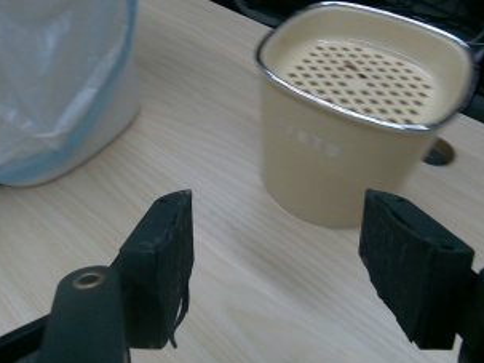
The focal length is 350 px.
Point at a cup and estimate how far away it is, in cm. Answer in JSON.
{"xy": [368, 72], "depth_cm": 27.5}
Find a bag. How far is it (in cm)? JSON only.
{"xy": [23, 85], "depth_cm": 23.6}
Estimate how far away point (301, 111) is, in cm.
22.9
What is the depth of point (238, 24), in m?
0.524
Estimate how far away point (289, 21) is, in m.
0.276
